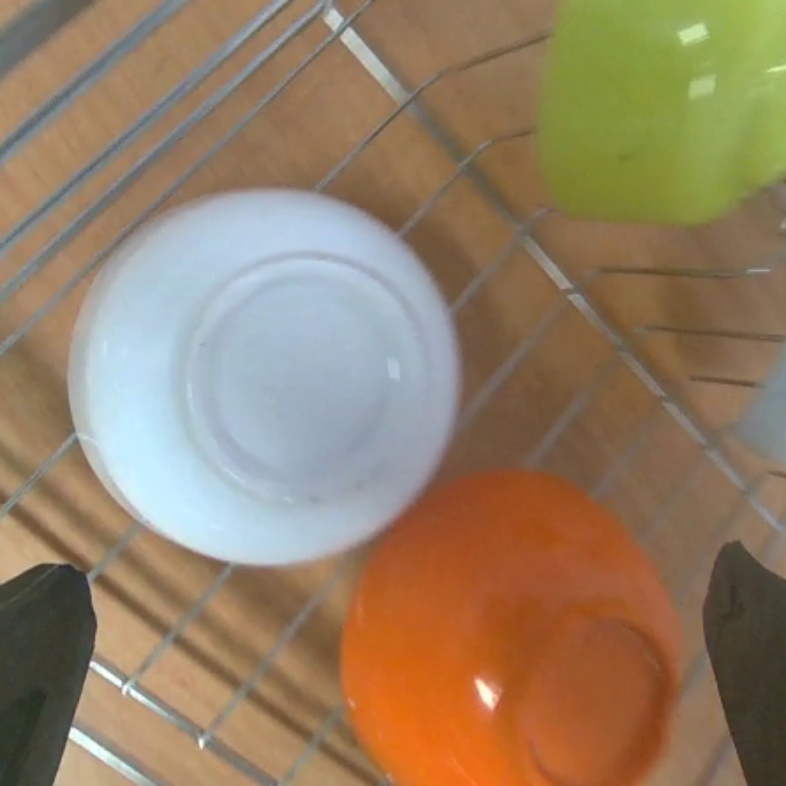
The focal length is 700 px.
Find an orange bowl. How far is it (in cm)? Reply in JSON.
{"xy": [511, 637], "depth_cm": 18.9}
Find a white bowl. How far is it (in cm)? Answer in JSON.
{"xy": [265, 367], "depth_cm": 16.2}
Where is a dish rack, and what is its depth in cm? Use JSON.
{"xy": [362, 71], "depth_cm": 25.3}
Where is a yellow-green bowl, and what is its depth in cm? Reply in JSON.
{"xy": [704, 53], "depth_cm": 16.4}
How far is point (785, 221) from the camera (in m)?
0.332
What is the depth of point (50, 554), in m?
0.214
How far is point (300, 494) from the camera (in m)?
0.165
